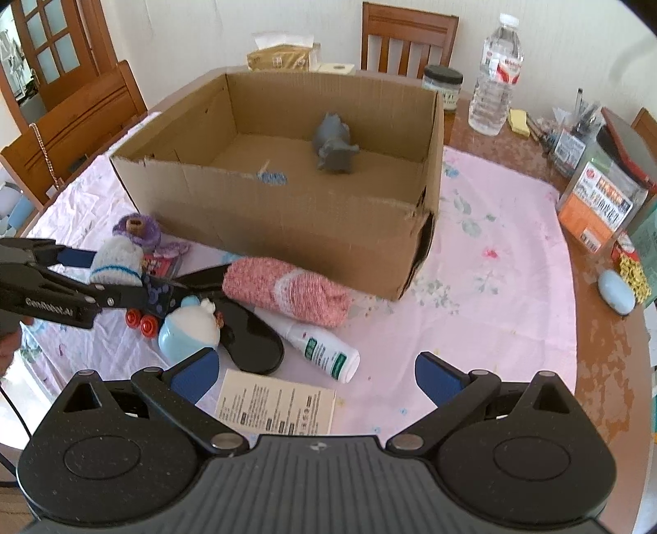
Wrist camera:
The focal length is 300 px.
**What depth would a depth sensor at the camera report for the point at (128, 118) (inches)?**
22.6 inches

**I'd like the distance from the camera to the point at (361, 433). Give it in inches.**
7.7 inches

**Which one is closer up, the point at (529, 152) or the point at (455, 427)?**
the point at (455, 427)

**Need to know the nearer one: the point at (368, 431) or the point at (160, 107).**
the point at (368, 431)

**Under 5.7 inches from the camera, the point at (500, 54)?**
no

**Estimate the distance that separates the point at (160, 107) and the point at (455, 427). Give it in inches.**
29.1 inches

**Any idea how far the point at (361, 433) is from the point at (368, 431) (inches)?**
0.2 inches

